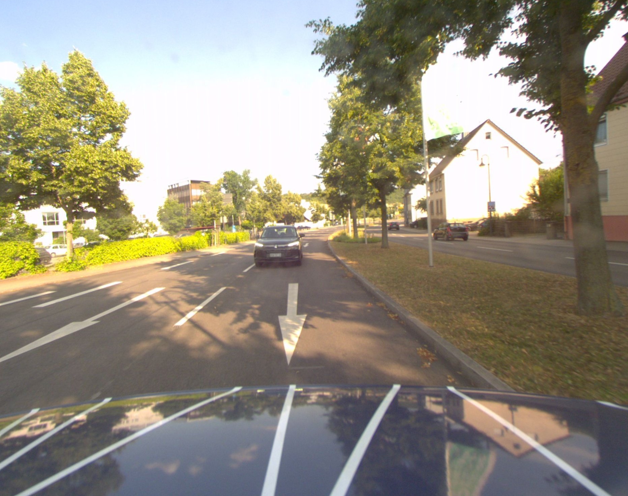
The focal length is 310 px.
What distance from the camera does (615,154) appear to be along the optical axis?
16193 mm

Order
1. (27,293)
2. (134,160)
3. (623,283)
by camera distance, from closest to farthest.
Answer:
(623,283)
(27,293)
(134,160)

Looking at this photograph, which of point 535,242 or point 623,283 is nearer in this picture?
point 623,283

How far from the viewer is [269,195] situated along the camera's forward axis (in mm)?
46212

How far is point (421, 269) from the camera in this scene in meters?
10.2

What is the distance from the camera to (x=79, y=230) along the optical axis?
37436 millimetres

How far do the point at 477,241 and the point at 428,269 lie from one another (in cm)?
1705

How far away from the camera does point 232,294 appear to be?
775 cm

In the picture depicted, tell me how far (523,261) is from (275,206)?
121ft

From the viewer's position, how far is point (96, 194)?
37.2ft

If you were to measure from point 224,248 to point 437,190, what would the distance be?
96.5 feet

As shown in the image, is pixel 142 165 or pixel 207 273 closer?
pixel 207 273

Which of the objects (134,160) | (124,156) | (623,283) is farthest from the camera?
(134,160)

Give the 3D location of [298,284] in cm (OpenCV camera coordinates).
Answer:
(-48, 103, 891)

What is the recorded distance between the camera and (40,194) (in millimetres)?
10413

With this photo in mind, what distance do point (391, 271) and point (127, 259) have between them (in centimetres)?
1349

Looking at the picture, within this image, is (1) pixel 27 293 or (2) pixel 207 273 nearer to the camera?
(1) pixel 27 293

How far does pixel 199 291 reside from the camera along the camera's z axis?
8.26 m

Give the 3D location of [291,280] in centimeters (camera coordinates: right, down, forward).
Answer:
(-73, 98, 945)

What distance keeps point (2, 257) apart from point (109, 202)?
13.2 ft

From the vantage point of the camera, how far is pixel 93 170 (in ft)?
33.8

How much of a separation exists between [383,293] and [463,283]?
2187 millimetres

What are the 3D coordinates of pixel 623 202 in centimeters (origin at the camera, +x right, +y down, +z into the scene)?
(1507, -229, 1608)
